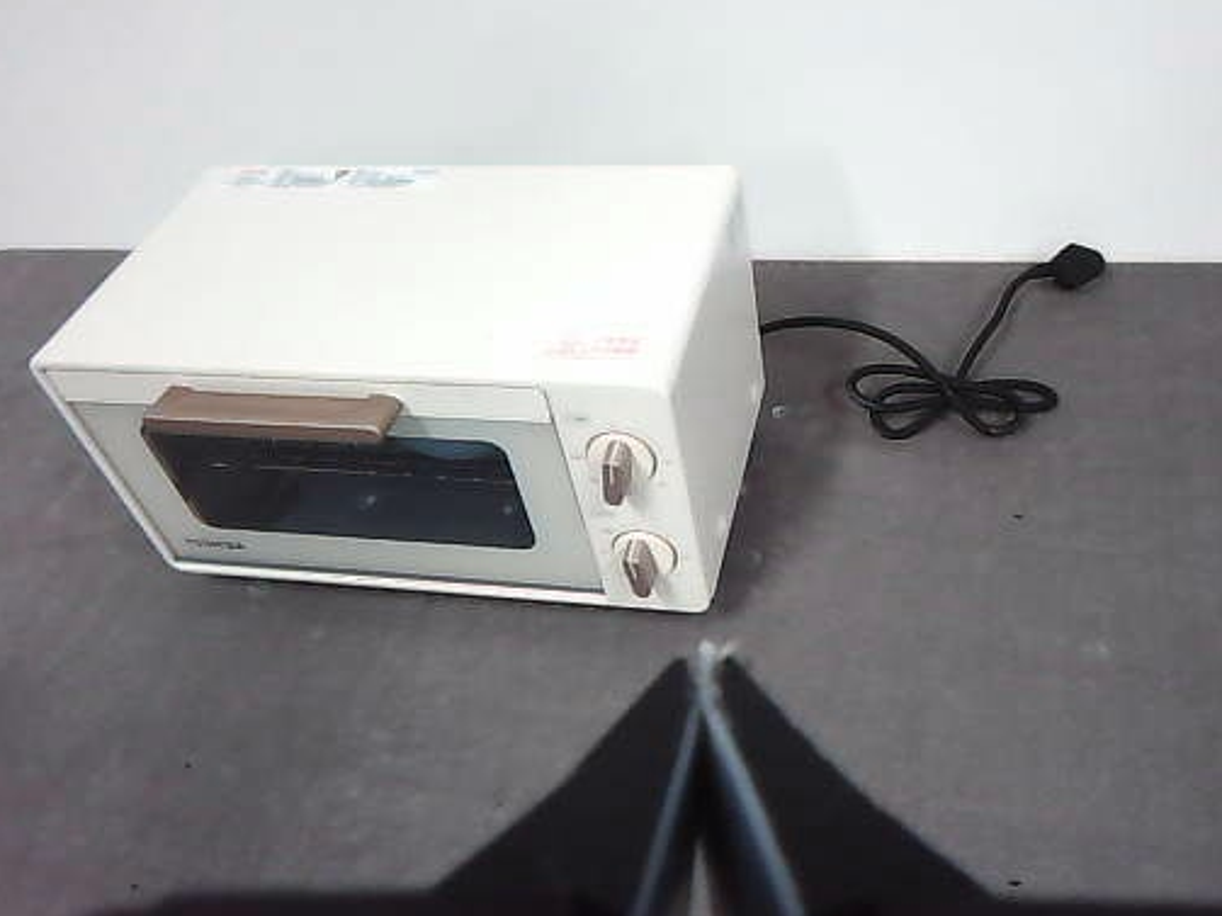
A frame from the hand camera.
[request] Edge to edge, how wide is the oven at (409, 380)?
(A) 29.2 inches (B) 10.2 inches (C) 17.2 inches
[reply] B
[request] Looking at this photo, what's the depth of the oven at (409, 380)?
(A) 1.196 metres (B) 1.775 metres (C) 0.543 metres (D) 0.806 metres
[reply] C
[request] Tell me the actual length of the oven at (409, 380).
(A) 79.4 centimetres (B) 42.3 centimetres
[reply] B
